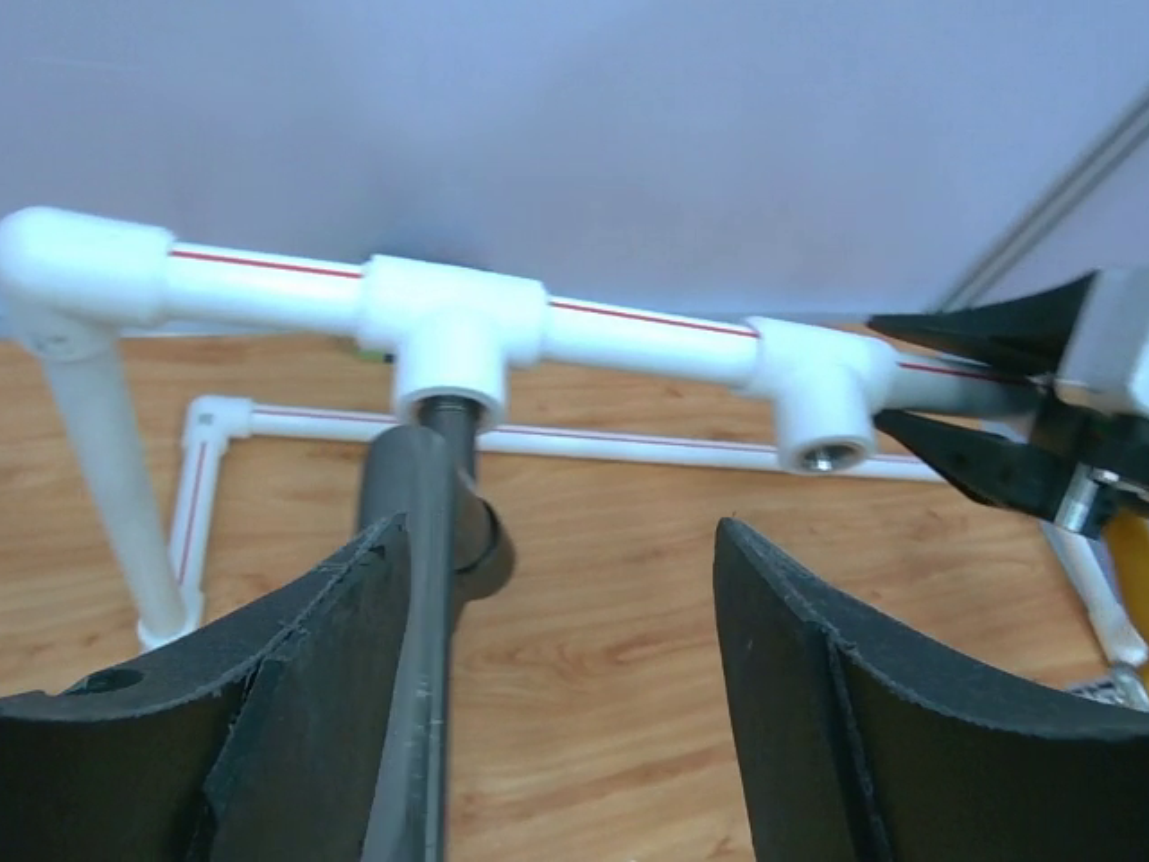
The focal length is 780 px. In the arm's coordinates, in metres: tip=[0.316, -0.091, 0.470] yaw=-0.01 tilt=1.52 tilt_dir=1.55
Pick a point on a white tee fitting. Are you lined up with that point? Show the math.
White tee fitting: at (821, 376)
Spot straight below the gripper: (372, 857)
Offset right in the image ≈ 0.121 m
Offset up in the image ≈ 0.122 m
Image right, in the arm's axes = (cos(yaw), sin(yaw)) = (cos(-0.01), sin(-0.01)) = (1.000, -0.010)
Image up, in the arm's axes = (-sin(yaw), cos(yaw)) = (0.010, 1.000)
Move = offset right × image right + offset up × image up = 0.121 × (1.000, -0.010) + 0.122 × (0.010, 1.000) = (0.122, 0.121) m
Target = tip + move = (0.316, -0.091) + (0.122, 0.121) = (0.438, 0.030) m
Distance to move = √(0.122² + 0.121²) = 0.172 m
Lined up (within 0.02 m)? 0.172 ≥ 0.02, so no
